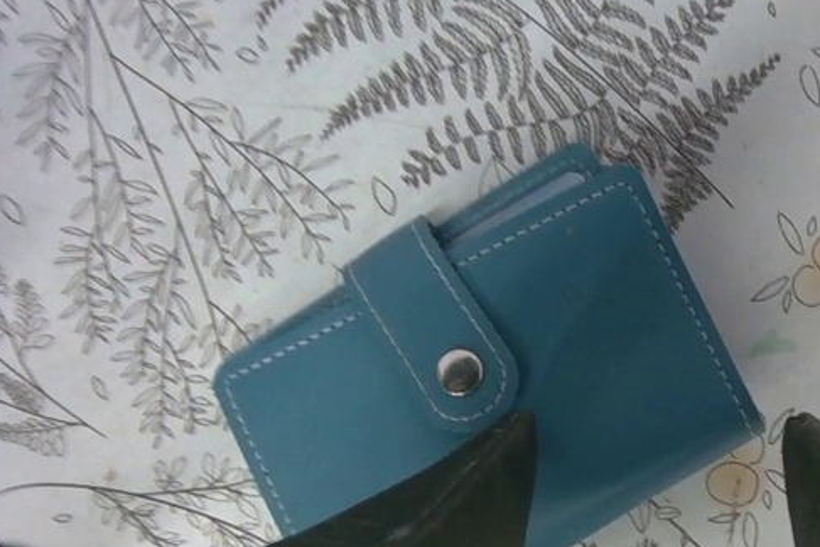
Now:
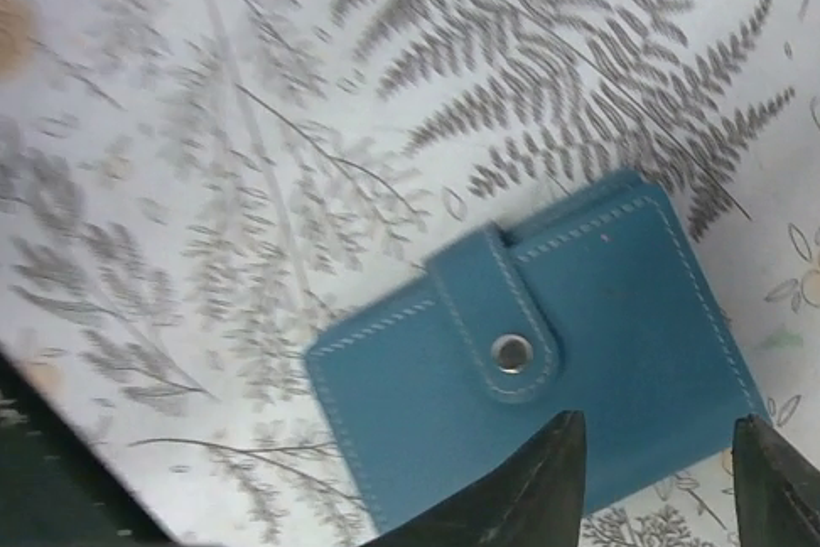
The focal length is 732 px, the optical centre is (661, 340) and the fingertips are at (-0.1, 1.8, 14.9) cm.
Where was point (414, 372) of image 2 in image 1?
[341, 398]
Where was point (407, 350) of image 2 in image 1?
[333, 371]
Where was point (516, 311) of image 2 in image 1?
[462, 321]
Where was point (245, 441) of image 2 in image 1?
[142, 483]
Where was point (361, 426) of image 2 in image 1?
[283, 462]
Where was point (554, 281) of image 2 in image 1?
[505, 284]
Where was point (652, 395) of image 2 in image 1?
[627, 417]
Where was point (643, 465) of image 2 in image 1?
[617, 491]
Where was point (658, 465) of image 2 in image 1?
[635, 490]
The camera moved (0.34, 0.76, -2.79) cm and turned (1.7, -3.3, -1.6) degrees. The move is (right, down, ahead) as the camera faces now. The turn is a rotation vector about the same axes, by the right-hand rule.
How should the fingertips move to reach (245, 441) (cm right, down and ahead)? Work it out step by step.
In image 1: (142, 483)
Lens distortion: small
Corrected for the turn = (142, 483) rotated by (-1.7, 3.3, 1.6) degrees = (196, 486)
Shift in x = 196 - 245 = -49 px
Pixels from centre = 196 - 661 = -465 px
Depth = (focal length · move right - pixels from centre · move ahead) / shift = (732 · 0.34 - (-465) · (-2.79)) / (-49) = (248.88 - 1297.35) / (-49) = -1048.47 / (-49) = 21.4 cm
Right of the camera = (x - centre x) · depth / focal length = (245 - 661) · 21.4 / 732 = -12.2 cm
Down from the camera = (y - centre y) · depth / focal length = (441 - 340) · 21.4 / 732 = 3.0 cm
Offset = (right, down, depth) - fingertips = (-12.2, 3.0, 21.4) - (-0.1, 1.8, 14.9) = (-12.1, 1.2, 6.5) cm
Would the fingertips close on that exact spot? no
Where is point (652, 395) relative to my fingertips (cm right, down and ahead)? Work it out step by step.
In image 1: (627, 417)
Lens distortion: small
Corrected for the turn = (627, 417) rotated by (-1.7, 3.3, 1.6) degrees = (667, 439)
Shift in y = 439 - 395 = 44 px
Pixels from centre = 439 - 340 = 99 px
Depth = (focal length · move down - pixels from centre · move ahead) / shift = (732 · 0.76 - 99 · (-2.79)) / 44 = (556.32 - (-276.21)) / 44 = 832.53 / 44 = 18.9 cm
Right of the camera = (x - centre x) · depth / focal length = (652 - 661) · 18.9 / 732 = -0.2 cm
Down from the camera = (y - centre y) · depth / focal length = (395 - 340) · 18.9 / 732 = 1.4 cm
Offset = (right, down, depth) - fingertips = (-0.2, 1.4, 18.9) - (-0.1, 1.8, 14.9) = (-0.1, -0.4, 4.0) cm
Would the fingertips close on that exact spot? no
